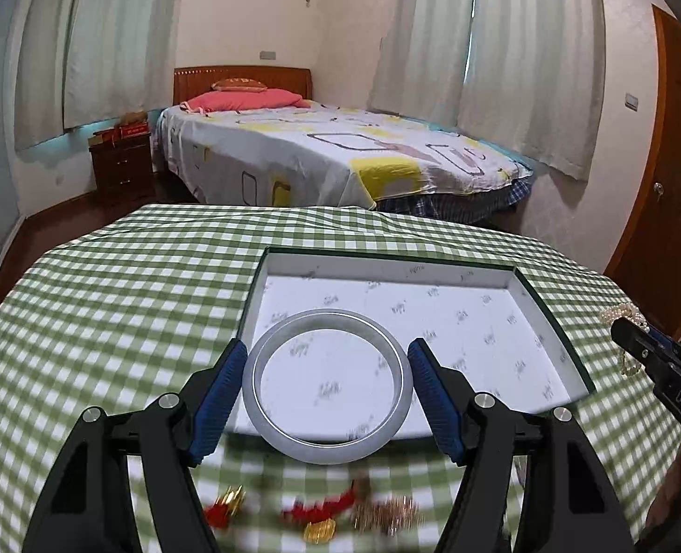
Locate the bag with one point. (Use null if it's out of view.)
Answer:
null
For this image, determine the depth of the shallow white-lined box at (x=557, y=330). A rough figure will do. (Use null if it's out of view.)
Answer:
25cm
Need depth of point (x=123, y=398) from the camera. A rough figure will do.
Answer:
17cm
